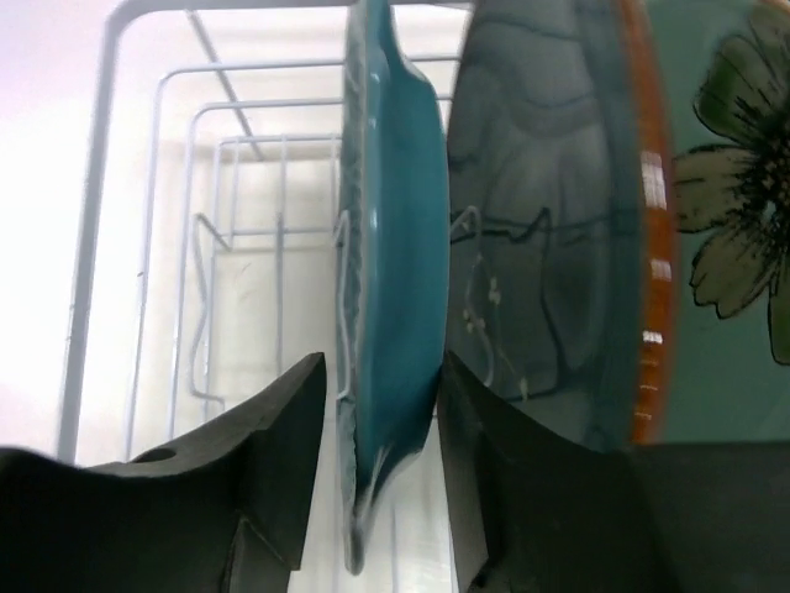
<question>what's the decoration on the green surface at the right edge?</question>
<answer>It has a large flower with pale petals and dark outlines.</answer>
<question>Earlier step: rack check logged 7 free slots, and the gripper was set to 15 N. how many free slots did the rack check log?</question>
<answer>The rack check logged 7 free slots.</answer>
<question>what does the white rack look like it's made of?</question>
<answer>Coated metal wire</answer>
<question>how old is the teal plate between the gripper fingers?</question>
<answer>I can't tell its age from a photo.</answer>
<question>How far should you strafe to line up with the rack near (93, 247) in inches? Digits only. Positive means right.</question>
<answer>-4.6</answer>
